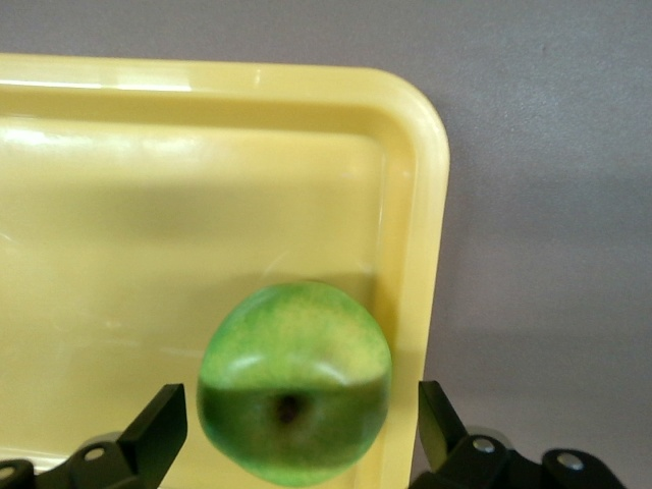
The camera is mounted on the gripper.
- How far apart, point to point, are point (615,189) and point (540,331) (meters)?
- 0.075 meters.
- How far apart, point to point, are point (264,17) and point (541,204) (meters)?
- 0.152 meters.
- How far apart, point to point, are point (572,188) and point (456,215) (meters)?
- 0.053 meters.
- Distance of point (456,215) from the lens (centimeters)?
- 18.6 centimeters.
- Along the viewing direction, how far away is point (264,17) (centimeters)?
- 17.5 centimeters.
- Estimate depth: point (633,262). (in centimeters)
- 18.4 centimeters.
